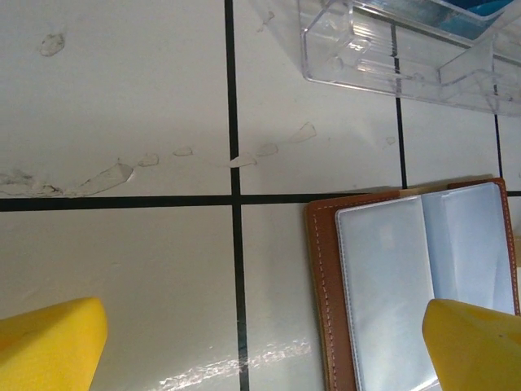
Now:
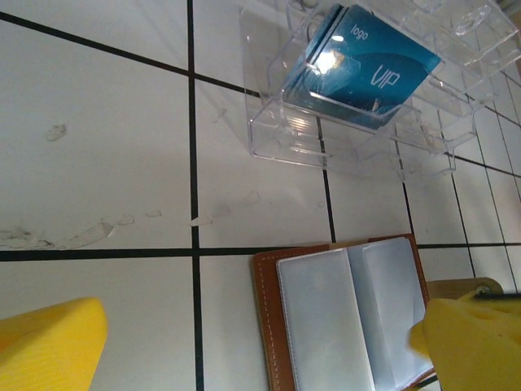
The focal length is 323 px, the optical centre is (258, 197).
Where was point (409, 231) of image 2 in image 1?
[497, 175]
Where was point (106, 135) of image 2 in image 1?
[117, 49]
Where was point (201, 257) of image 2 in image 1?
[243, 206]
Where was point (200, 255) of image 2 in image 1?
[242, 203]
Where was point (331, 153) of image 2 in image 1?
[408, 75]
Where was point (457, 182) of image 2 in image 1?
out of view
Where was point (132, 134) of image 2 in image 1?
[151, 48]
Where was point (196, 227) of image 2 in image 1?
[236, 169]
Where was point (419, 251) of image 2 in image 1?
[509, 199]
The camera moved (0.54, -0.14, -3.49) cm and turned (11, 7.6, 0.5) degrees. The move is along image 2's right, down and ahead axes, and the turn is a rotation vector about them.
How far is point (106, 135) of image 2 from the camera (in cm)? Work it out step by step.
Match in image 1: (117, 49)
Lens distortion: small
Corrected for the turn = (117, 49) rotated by (-11, -7.6, -0.5) degrees = (73, 113)
Shift in x = 73 - 106 = -33 px
Pixels from centre = 73 - 258 = -185 px
Depth = (focal length * move right - pixels from centre * move ahead) / shift = (323 * 0.54 - (-185) * (-3.49)) / (-33) = (174.42 - 645.65) / (-33) = -471.23 / (-33) = 14.3 cm
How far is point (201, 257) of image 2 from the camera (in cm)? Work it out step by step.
Match in image 1: (243, 206)
Lens distortion: small
Corrected for the turn = (243, 206) rotated by (-11, -7.6, -0.5) degrees = (199, 270)
Shift in y = 270 - 257 = 13 px
Pixels from centre = 270 - 197 = 73 px
Depth = (focal length * move down - pixels from centre * move ahead) / shift = (323 * (-0.14) - 73 * (-3.49)) / 13 = (-45.22 - (-254.77)) / 13 = 209.55 / 13 = 16.1 cm
